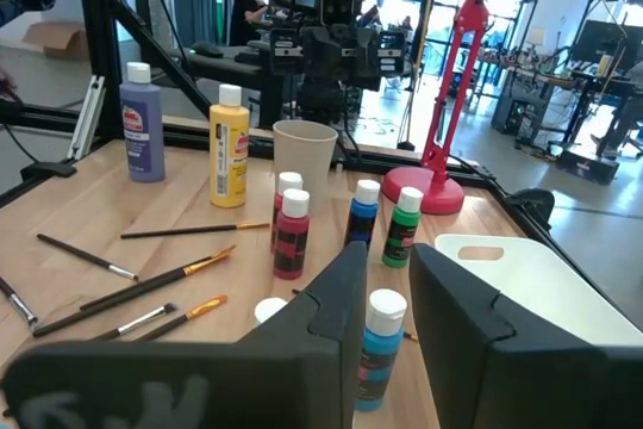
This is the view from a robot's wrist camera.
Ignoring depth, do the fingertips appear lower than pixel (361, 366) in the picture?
No.

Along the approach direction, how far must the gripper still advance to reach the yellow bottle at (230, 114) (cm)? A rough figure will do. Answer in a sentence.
Projected onto the approach axis, the distance from the fingertips to the yellow bottle at (230, 114) comes to 40 centimetres.

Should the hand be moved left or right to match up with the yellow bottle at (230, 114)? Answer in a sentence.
The yellow bottle at (230, 114) is positioned to the gripper's left.

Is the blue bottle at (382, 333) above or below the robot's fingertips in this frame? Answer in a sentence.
The blue bottle at (382, 333) appears below the robot's fingertips in the frame.

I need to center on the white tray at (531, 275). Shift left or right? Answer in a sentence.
Aligning the TCP with the white tray requires a shift to the right.

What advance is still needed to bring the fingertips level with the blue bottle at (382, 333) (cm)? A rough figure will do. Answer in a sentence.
The along-axis distance from the fingertips to the blue bottle at (382, 333) works out to 13 centimetres.

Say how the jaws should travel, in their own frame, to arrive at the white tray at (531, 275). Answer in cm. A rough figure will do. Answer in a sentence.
It's 18 centimetres right, 16 centimetres down and 29 centimetres forward in the gripper's frame.

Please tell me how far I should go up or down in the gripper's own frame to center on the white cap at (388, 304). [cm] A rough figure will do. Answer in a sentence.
Relative to where the jaws point in the wrist view, the white cap at (388, 304) is 9 centimetres down.

